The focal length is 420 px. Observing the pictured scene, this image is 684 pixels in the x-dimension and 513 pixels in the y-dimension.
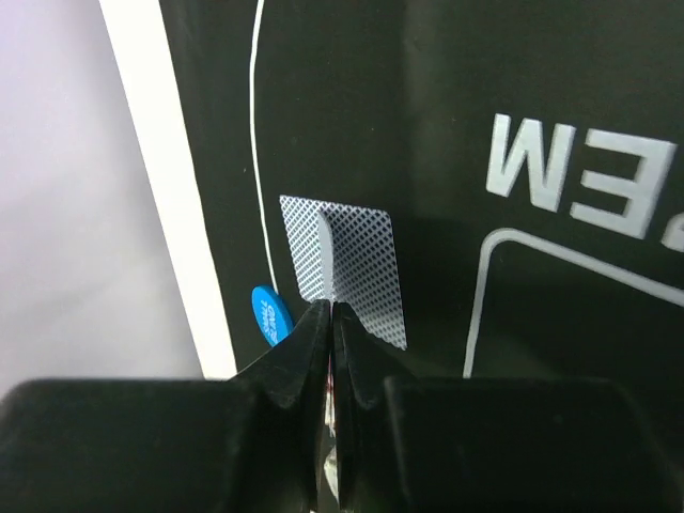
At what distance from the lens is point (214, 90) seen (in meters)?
0.251

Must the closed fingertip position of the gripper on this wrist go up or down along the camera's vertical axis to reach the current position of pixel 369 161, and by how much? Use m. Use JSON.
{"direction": "up", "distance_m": 0.054}

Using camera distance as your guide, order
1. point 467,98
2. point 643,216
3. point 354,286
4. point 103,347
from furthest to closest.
point 103,347 → point 354,286 → point 467,98 → point 643,216

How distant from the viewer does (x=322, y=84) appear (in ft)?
0.549

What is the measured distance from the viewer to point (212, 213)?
331 millimetres

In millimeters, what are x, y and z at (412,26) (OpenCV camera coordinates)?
(21, -68, 124)

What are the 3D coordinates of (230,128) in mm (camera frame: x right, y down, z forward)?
(-66, -76, 251)

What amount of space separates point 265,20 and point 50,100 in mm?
374

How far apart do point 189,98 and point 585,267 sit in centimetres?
26.9

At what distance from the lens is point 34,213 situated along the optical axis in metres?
0.464

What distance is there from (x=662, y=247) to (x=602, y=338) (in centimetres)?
2.9

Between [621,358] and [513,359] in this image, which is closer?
[621,358]

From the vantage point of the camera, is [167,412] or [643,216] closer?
[167,412]

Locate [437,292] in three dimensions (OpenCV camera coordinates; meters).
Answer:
(0.036, 0.014, 0.154)

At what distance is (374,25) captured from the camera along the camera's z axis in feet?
0.443

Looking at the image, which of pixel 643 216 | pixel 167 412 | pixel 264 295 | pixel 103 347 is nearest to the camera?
pixel 167 412

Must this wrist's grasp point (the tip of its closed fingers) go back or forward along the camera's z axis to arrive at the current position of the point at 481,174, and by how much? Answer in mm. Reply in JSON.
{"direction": "back", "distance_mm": 27}

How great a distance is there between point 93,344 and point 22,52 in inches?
13.85

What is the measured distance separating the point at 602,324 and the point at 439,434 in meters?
0.097

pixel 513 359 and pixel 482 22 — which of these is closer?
pixel 482 22

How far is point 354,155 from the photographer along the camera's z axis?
0.546 ft

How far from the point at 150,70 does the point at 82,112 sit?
17.7 cm

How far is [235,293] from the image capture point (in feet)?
1.158

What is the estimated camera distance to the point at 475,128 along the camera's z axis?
0.119 meters

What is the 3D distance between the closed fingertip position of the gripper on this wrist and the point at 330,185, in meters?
0.062

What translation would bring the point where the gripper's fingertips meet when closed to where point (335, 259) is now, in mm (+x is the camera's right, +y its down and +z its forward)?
(1, -17, 54)

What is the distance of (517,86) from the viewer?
4.12 inches
